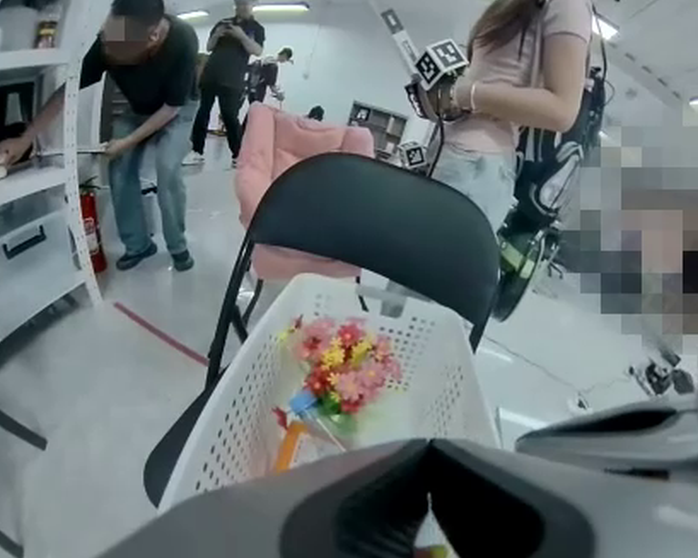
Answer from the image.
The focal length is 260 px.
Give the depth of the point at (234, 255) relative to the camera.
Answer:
Close to 1.65 meters.
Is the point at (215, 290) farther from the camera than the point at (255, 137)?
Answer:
yes
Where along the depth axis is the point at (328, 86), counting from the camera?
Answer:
The camera is 3.64 meters from the point at (328, 86).
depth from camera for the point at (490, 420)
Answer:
Around 0.20 meters.
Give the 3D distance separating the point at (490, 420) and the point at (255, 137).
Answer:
Around 1.29 meters, point to point.
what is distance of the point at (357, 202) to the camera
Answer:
Close to 0.43 meters.
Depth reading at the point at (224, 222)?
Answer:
About 2.04 meters from the camera.
